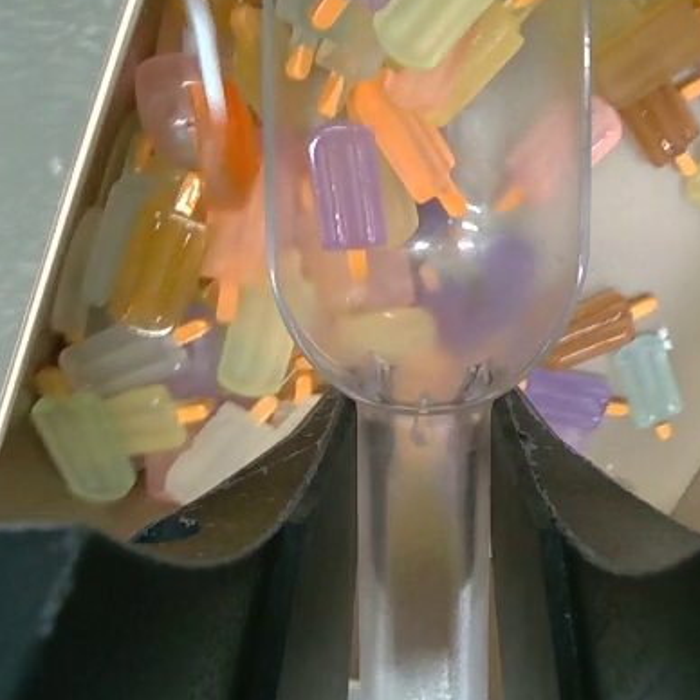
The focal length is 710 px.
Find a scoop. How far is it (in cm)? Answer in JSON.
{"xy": [493, 269], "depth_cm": 13.4}
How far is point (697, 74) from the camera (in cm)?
17.1
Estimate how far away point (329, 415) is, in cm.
12.1
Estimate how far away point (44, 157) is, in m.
0.153
